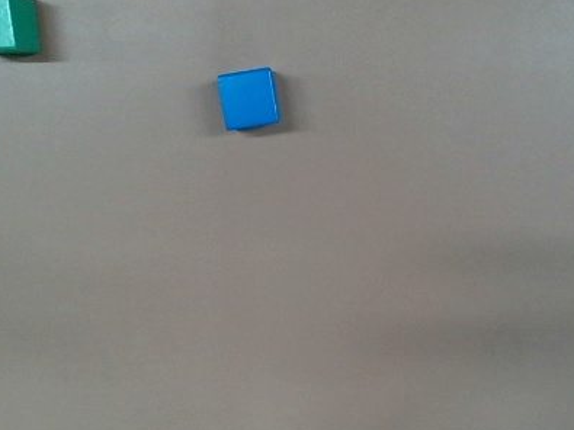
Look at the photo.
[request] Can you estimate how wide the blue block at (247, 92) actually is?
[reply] 5.2 cm
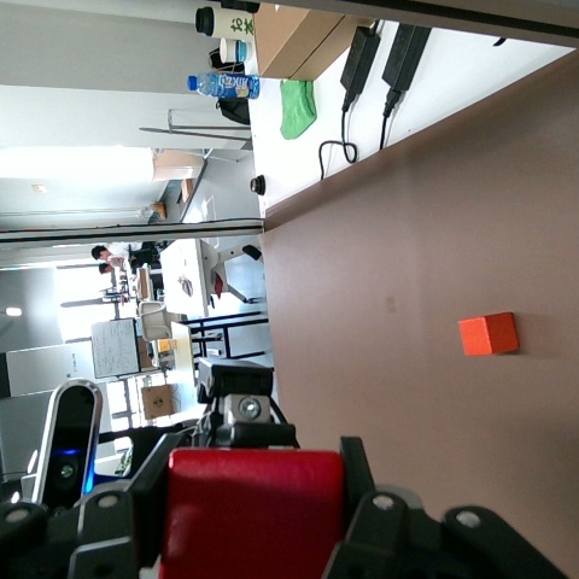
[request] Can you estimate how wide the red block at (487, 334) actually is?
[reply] 4.7 cm
